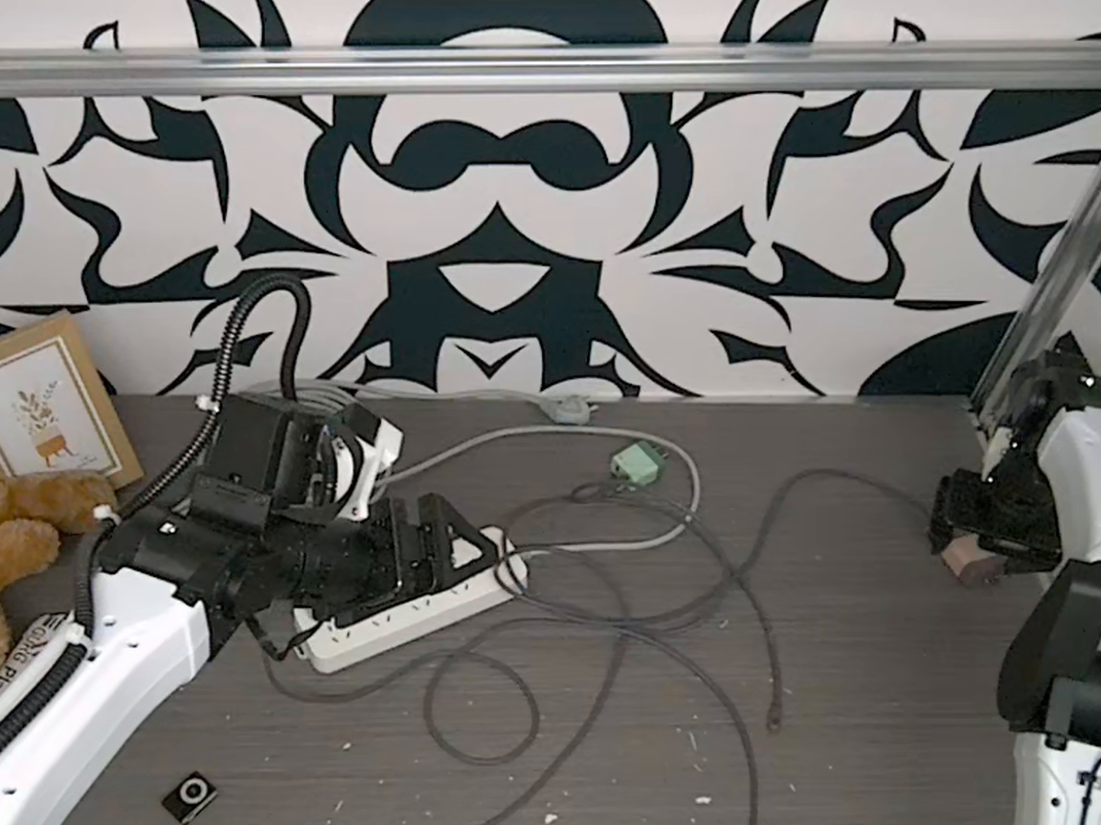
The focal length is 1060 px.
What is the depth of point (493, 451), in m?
1.176
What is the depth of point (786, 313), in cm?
118.5
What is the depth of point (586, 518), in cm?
112.1
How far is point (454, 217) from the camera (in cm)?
108.0
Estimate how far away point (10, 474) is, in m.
1.072
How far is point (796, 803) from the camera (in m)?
0.934
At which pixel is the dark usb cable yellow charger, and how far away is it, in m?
(633, 628), 1.030 m
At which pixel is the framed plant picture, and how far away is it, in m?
(31, 402), 1.070 m
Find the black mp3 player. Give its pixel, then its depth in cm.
(192, 794), 91.8 cm
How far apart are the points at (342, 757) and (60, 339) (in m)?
0.499
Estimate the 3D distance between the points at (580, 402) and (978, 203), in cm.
44.6
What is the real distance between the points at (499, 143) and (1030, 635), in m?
0.635
